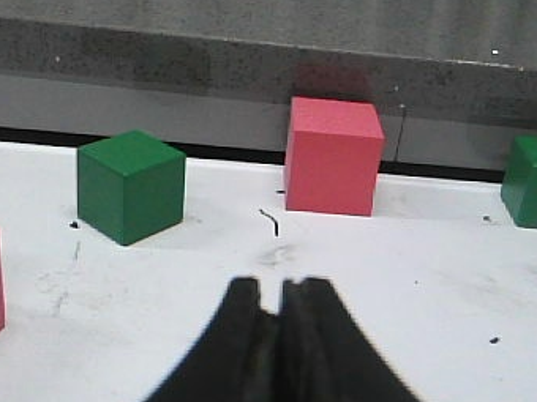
How wide should I open the fingers to get around the green cube located at column 131, row 175 in cm?
Around 6 cm
